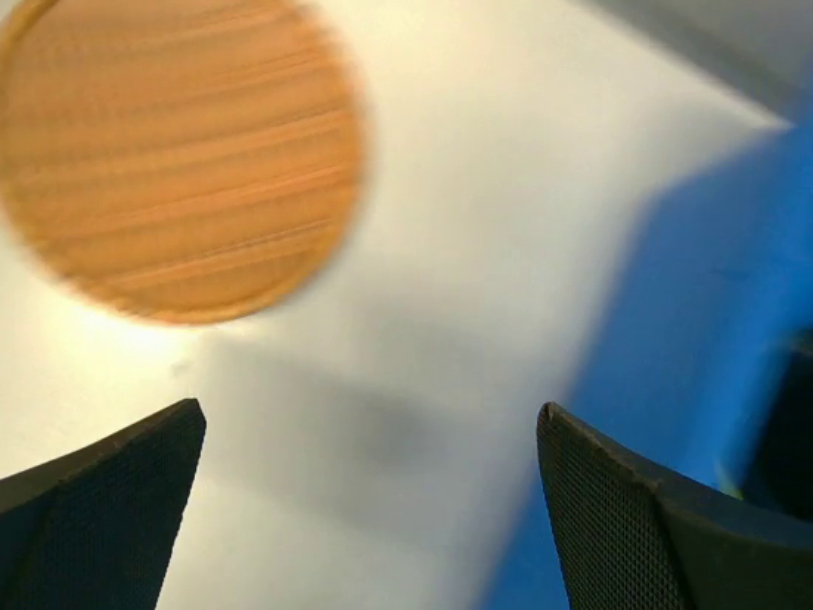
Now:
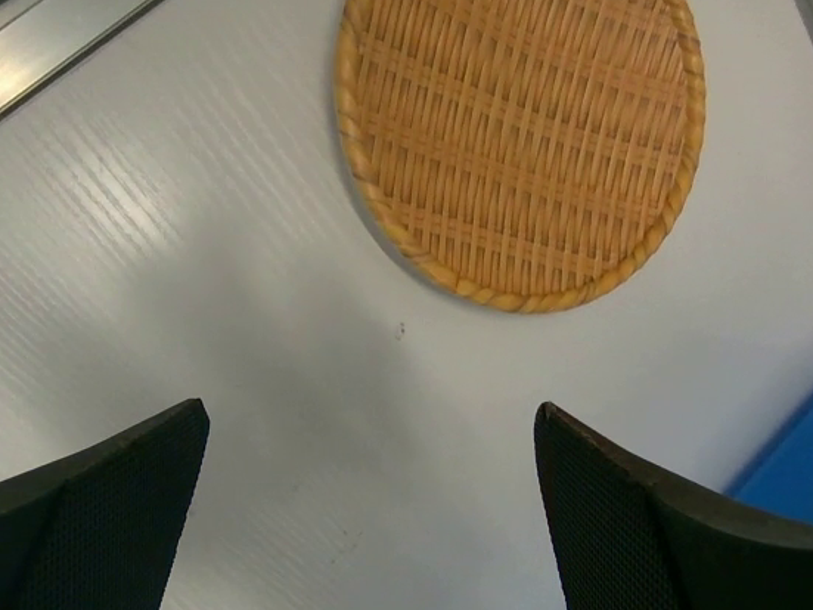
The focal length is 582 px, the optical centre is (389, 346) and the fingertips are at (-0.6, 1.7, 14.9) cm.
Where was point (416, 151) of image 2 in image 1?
[96, 234]
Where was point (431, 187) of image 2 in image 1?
[124, 254]
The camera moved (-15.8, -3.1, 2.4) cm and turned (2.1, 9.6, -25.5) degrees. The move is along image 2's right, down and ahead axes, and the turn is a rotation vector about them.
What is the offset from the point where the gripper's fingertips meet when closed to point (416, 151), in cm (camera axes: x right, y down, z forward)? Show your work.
In image 1: (96, 234)
Lens distortion: small
Corrected for the turn = (96, 234) rotated by (-2.1, -9.6, 25.5) degrees = (51, 99)
Parallax in x = 51 − 416 = -365 px
Pixels from centre = 51 − 389 = -338 px
Depth = (focal length × move right − pixels from centre × move ahead) ÷ parallax = (582 × (-15.8) − (-338) × 2.4) ÷ (-365) = (-9195.6 − (-811.2)) ÷ (-365) = -8384.4 ÷ (-365) = 23.0 cm
Right of the camera = (x − centre x) × depth ÷ focal length = (416 − 389) × 23.0 ÷ 582 = 1.1 cm
Down from the camera = (y − centre y) × depth ÷ focal length = (151 − 346) × 23.0 ÷ 582 = -7.7 cm
Offset = (right, down, depth) − fingertips = (1.1, -7.7, 23.0) − (-0.6, 1.7, 14.9) = (1.7, -9.4, 8.1) cm
Between the fingers? no
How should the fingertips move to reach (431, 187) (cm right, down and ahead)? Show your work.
In image 1: (124, 254)
Lens distortion: small
Corrected for the turn = (124, 254) rotated by (-2.1, -9.6, 25.5) degrees = (71, 132)
Parallax in x = 71 − 431 = -360 px
Pixels from centre = 71 − 389 = -318 px
Depth = (focal length × move right − pixels from centre × move ahead) ÷ parallax = (582 × (-15.8) − (-318) × 2.4) ÷ (-360) = (-9195.6 − (-763.2)) ÷ (-360) = -8432.4 ÷ (-360) = 23.4 cm
Right of the camera = (x − centre x) × depth ÷ focal length = (431 − 389) × 23.4 ÷ 582 = 1.7 cm
Down from the camera = (y − centre y) × depth ÷ focal length = (187 − 346) × 23.4 ÷ 582 = -6.4 cm
Offset = (right, down, depth) − fingertips = (1.7, -6.4, 23.4) − (-0.6, 1.7, 14.9) = (2.3, -8.1, 8.5) cm
Between the fingers? no
